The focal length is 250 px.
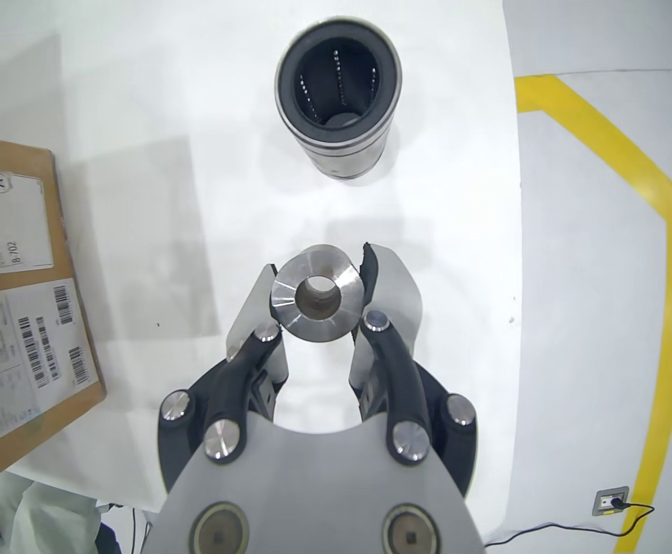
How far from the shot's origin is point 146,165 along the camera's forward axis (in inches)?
7.49

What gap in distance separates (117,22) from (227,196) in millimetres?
168

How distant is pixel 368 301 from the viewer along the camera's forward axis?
92 millimetres

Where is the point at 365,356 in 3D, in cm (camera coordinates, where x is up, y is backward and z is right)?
(-3.0, -8.3, 1.3)

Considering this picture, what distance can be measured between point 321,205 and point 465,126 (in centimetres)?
10.5

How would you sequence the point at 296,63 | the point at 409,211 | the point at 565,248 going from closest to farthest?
the point at 296,63 → the point at 409,211 → the point at 565,248

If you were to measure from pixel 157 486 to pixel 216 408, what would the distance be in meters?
0.302

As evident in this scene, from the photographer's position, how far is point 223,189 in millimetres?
183

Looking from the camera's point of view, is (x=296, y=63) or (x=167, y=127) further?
(x=167, y=127)

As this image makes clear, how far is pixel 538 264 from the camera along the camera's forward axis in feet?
2.259

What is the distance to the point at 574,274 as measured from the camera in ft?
2.207

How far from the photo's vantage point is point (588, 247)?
2.153 ft

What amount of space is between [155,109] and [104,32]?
8.4cm

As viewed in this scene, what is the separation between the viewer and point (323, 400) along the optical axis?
0.640 ft

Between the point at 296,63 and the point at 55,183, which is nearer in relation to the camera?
the point at 296,63

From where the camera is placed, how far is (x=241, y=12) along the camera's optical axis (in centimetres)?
16.1

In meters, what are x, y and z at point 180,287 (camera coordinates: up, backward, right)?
(-0.018, -0.202, -0.117)
